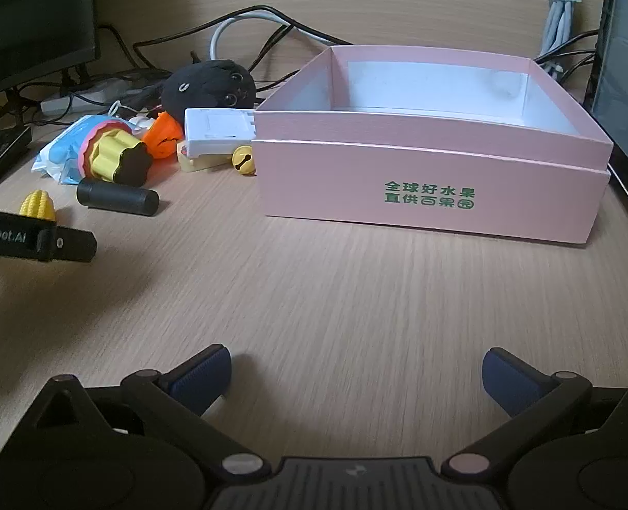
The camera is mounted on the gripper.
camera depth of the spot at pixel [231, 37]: 16.6 inches.
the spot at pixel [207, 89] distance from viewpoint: 11.0 inches.
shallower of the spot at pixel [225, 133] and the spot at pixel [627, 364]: The spot at pixel [627, 364].
